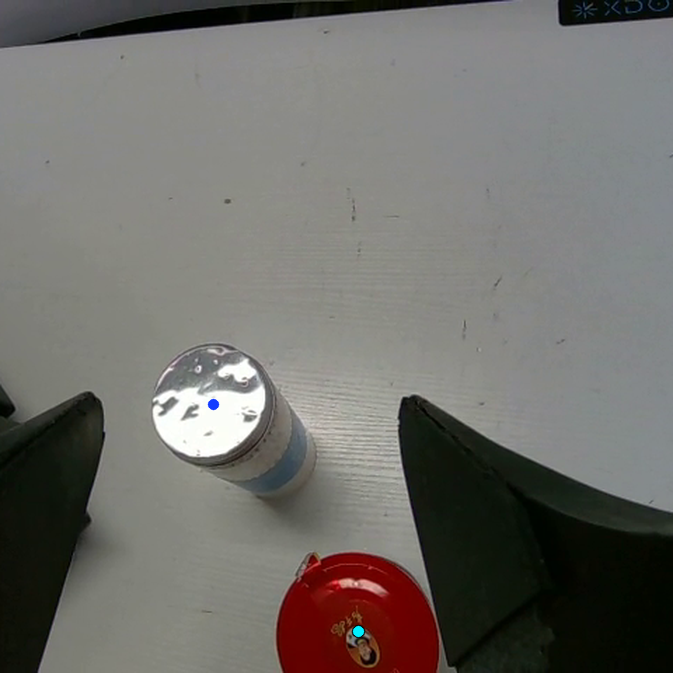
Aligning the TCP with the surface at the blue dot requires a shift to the left.
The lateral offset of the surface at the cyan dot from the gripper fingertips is 4.0 cm to the right.
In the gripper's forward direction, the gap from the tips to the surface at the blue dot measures 5.8 cm.
